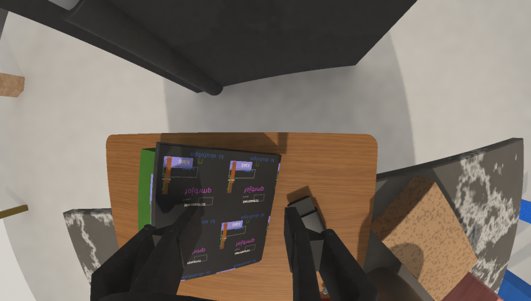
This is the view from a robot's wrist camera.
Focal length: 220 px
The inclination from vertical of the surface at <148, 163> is 90°.
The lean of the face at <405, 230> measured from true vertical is 90°.
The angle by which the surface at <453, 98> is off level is 0°.
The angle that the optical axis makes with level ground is 84°.
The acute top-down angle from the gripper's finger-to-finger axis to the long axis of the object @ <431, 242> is 45°.
